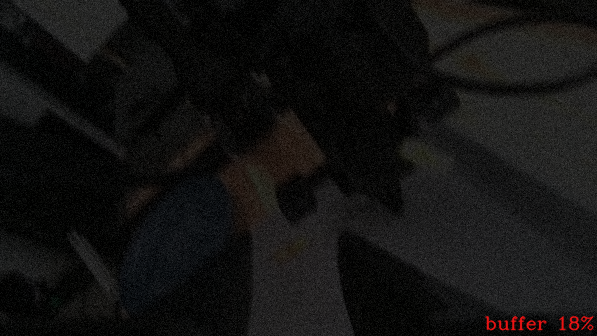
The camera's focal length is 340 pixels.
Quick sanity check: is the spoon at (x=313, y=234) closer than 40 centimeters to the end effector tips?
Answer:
Yes
